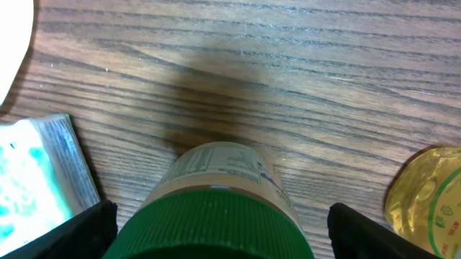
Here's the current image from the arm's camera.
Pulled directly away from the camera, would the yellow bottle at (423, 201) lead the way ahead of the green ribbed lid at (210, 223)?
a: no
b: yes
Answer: b: yes
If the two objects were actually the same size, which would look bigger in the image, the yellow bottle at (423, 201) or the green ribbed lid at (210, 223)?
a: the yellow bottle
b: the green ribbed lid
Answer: b: the green ribbed lid
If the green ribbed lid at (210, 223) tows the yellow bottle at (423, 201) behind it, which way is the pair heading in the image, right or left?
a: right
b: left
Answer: b: left
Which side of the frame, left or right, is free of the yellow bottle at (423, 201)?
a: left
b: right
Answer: a: left
